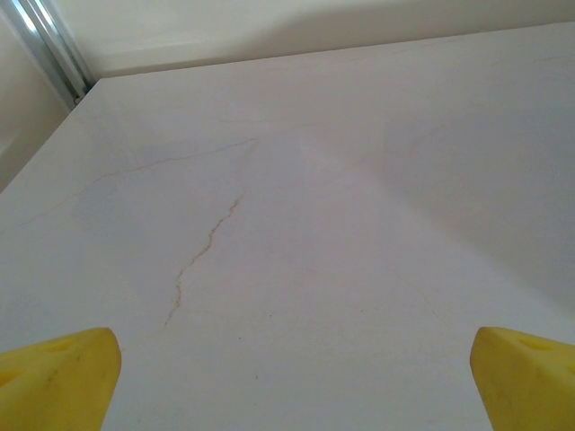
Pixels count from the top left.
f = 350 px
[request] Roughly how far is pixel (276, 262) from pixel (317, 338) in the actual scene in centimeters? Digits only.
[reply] 5.2
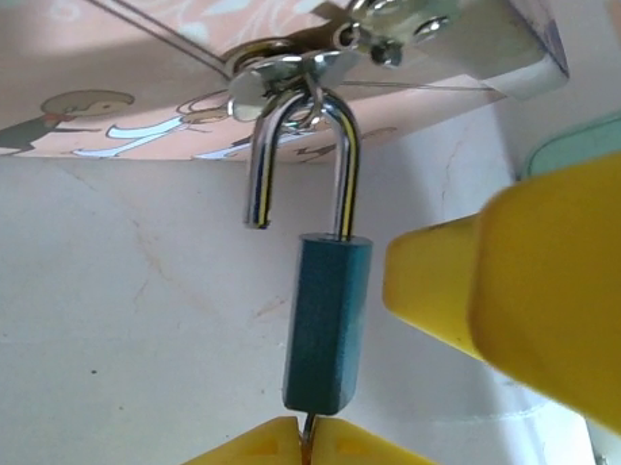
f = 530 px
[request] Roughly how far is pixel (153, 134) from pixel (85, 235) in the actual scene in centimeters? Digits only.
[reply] 2.6
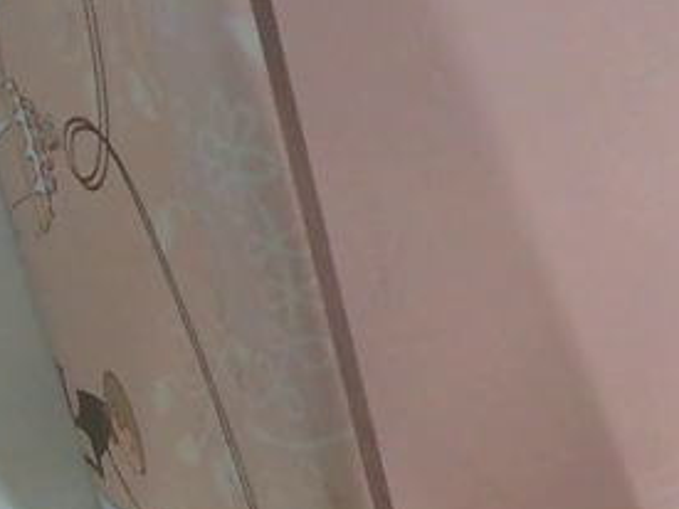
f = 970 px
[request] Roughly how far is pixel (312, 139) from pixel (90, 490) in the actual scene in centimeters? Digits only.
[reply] 9.1
